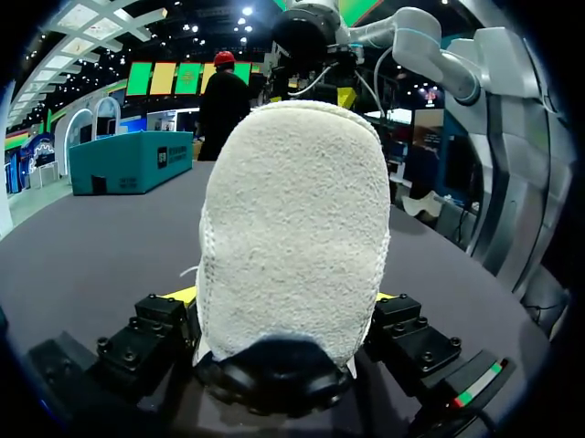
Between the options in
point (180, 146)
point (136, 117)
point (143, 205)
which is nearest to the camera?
point (143, 205)

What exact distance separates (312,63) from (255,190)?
0.274 meters

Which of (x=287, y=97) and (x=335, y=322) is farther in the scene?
(x=287, y=97)

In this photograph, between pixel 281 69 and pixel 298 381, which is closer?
pixel 298 381

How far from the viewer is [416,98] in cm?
267.6

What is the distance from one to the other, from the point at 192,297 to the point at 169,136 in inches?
20.35

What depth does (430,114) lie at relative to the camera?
2511 millimetres

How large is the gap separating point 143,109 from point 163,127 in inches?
38.50

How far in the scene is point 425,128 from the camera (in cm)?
275.1

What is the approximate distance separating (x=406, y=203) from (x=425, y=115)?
7.647 feet

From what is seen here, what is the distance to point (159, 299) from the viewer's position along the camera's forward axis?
0.213 ft

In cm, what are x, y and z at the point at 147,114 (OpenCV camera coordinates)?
(-380.6, -286.5, 372.7)

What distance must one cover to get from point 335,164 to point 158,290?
159 mm

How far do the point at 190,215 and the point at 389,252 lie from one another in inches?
11.43

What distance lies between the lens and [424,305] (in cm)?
13.3

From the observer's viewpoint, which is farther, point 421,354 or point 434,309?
point 434,309

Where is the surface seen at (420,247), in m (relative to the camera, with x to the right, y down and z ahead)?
(0.205, 0.045, 0.243)

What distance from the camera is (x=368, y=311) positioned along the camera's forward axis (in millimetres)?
52

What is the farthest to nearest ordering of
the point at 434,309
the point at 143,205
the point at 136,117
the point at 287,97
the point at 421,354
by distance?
the point at 136,117
the point at 143,205
the point at 287,97
the point at 434,309
the point at 421,354

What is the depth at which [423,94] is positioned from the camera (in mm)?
2494

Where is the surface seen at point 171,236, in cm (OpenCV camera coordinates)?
(-14.1, 2.3, 20.8)

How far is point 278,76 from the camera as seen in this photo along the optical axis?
24.6cm

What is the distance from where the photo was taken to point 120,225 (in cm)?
20.7
